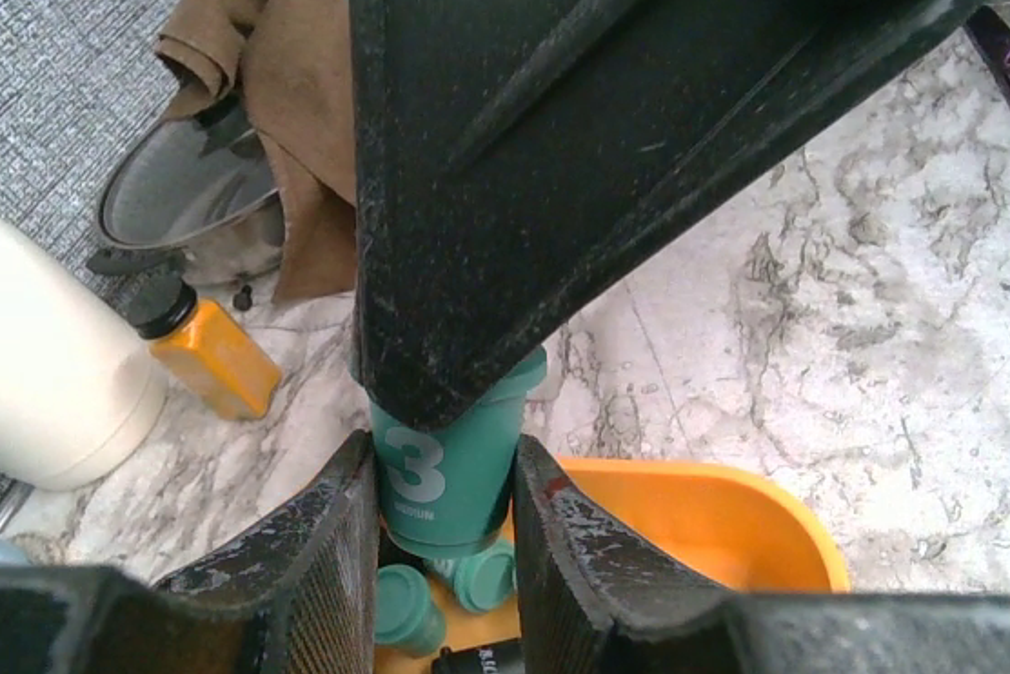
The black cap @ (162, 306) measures 3.9 centimeters across.
